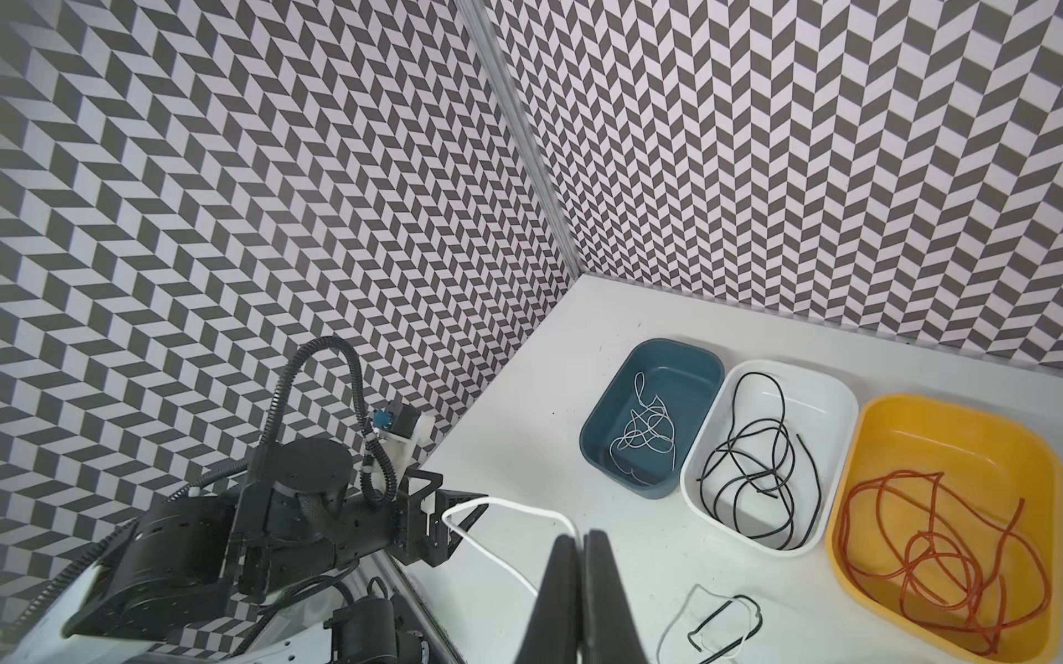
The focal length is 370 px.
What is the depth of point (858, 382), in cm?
56.9
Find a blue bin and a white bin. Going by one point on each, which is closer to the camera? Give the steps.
Blue bin: pixel (681, 369), depth: about 67.8 cm
White bin: pixel (821, 402), depth: about 54.1 cm
Depths: 54.1 < 67.8
Answer: white bin
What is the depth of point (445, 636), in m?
0.543
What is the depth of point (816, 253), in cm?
57.8
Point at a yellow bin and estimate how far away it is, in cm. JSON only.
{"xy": [920, 434], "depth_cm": 47.7}
